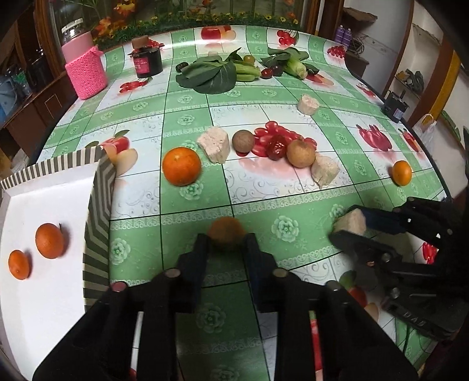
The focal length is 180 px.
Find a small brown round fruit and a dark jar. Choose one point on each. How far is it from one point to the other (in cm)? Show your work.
Small brown round fruit: at (226, 234), depth ≈ 11.7 cm
Dark jar: at (146, 60), depth ≈ 25.3 cm
Gap across the image ≈ 32.0 cm
Depth gap = 25.3 - 11.7 = 13.6 cm
Total distance = √(gap across the image² + depth gap²) = √(32.0² + 13.6²) = 34.8 cm
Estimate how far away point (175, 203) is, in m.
0.146
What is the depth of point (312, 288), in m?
0.069
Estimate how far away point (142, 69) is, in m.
0.270
